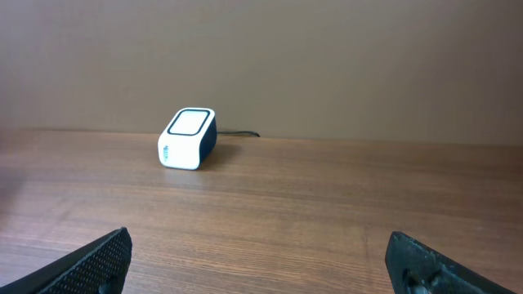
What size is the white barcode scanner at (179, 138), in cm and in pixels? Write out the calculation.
Physical span ≈ 11.2 cm
Edges: (158, 138), (216, 138)
Span in the image = 216 − 158 = 58 px
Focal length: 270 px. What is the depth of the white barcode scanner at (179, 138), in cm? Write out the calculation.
Distance from the camera = focal length × physical span / span in the image = 270 × 11.2 / 58 = 52.1 cm
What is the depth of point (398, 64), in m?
0.520
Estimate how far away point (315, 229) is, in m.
0.355
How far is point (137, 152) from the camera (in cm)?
59.7
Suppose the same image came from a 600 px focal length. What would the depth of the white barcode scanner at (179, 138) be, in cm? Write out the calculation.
Distance from the camera = focal length × physical span / span in the image = 600 × 11.2 / 58 = 115.9 cm
